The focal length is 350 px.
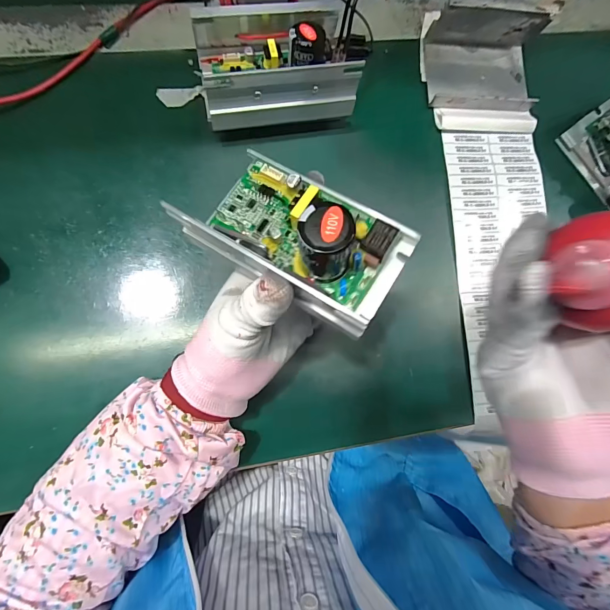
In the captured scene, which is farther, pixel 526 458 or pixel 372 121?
pixel 372 121

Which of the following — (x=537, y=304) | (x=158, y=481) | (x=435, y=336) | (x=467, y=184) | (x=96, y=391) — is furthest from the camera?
(x=467, y=184)

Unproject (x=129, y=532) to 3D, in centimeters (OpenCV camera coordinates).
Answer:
(-12.2, 15.8, 22.8)

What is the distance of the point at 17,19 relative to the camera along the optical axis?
319 millimetres

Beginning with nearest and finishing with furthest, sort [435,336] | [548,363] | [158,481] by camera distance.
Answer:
[548,363]
[158,481]
[435,336]

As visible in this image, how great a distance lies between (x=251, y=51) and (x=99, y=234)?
216 millimetres

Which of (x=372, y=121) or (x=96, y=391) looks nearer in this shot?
(x=96, y=391)

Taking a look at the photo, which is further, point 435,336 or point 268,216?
point 435,336

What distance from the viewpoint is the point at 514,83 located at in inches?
15.42

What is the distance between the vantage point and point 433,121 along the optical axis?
0.372 m

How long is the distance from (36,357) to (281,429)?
0.709 feet

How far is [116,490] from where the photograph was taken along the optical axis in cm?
21.8

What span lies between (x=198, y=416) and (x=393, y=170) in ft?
0.975

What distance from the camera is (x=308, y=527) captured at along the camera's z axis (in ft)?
0.975

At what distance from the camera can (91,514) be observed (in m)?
0.215

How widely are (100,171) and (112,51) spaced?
11.9 cm

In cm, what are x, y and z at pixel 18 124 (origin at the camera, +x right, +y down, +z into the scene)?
(-25.9, -16.2, 30.7)

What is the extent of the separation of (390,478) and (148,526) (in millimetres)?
241

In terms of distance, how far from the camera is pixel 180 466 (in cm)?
23.8

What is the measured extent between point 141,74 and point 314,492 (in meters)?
0.432

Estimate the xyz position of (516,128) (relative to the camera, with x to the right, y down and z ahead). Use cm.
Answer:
(22.3, -18.7, 38.6)

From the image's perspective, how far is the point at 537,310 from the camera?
169 millimetres

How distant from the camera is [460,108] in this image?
37.0cm
